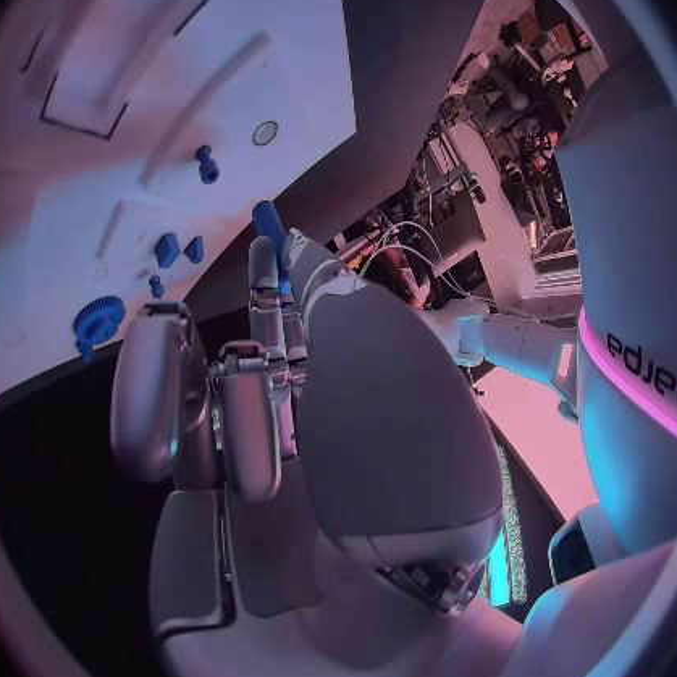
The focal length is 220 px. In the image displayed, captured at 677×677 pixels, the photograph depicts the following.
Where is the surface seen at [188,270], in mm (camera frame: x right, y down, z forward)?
(-194, -68, 234)

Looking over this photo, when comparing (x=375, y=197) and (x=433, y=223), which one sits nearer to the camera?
(x=375, y=197)

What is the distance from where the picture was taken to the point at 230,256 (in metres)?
0.300

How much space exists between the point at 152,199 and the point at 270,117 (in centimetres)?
10.1

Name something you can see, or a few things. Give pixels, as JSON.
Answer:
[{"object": "small blue peg", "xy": [269, 228]}]

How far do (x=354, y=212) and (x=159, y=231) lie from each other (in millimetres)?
483

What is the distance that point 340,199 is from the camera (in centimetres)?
39.2

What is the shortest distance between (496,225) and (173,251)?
339.7cm

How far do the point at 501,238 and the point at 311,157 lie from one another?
3305mm

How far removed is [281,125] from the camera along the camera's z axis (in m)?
0.140

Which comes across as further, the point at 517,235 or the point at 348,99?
the point at 517,235

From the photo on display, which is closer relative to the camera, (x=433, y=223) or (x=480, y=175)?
(x=433, y=223)

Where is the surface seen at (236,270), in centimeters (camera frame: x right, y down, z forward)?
(-18.5, -9.8, 36.2)

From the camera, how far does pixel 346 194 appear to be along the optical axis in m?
0.391

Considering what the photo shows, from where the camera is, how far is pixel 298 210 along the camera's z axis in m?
0.324

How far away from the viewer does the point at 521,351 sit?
1.062ft

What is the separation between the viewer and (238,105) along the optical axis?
0.321 feet

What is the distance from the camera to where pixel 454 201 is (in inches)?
48.73
